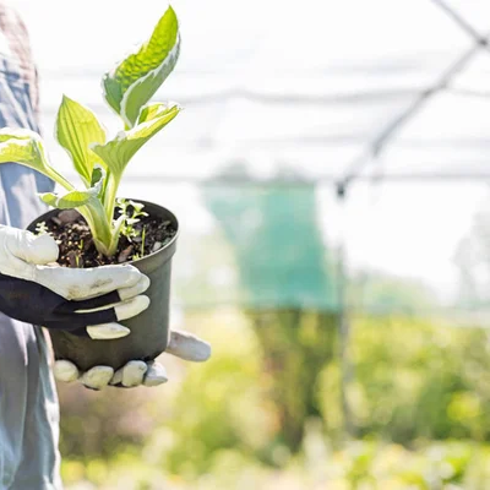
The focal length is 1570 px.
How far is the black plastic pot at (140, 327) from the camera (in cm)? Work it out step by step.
Opposite edges: (133, 200), (133, 360)
Real span ≈ 17.4 cm
Apparent span = 360 − 200 = 160 px
Distance from the camera = focal length × real span ÷ apparent span = 1570 × 17.4 ÷ 160 = 170.7 cm
